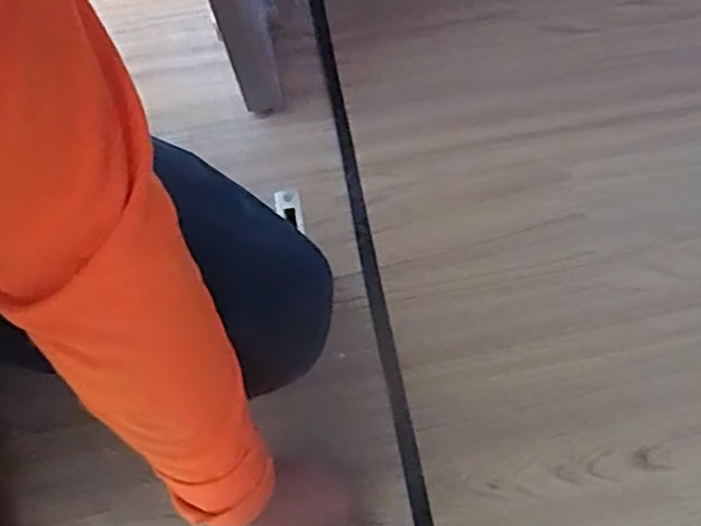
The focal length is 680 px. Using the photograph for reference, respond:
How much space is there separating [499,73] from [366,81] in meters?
0.14

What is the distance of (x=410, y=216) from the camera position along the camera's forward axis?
2.154 feet

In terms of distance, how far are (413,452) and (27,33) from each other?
1.444ft

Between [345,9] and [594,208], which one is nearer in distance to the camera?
[594,208]

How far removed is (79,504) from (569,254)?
481 mm

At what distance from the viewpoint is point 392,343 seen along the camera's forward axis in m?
0.61

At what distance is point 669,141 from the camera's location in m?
0.67

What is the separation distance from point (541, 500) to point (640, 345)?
16.3cm

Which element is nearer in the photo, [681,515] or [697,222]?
[681,515]

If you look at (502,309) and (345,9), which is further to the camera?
(345,9)

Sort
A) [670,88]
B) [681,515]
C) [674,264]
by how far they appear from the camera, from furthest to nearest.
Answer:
[670,88]
[674,264]
[681,515]

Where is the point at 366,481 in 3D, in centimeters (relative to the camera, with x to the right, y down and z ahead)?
(1.4, 18.1, 57.1)

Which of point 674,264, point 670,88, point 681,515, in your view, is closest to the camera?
point 681,515

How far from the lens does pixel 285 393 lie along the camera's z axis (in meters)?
0.60

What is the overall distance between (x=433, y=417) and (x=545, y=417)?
96 mm

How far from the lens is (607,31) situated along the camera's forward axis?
717 millimetres

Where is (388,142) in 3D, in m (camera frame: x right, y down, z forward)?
(0.039, -0.122, 0.684)

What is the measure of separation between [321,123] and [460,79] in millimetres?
154

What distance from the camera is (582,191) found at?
65.9 centimetres

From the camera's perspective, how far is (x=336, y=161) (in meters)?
0.68

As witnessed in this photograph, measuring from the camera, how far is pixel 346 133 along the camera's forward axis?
27.02 inches

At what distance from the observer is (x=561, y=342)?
605mm

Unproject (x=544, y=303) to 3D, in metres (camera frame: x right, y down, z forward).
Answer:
(0.177, 0.037, 0.619)
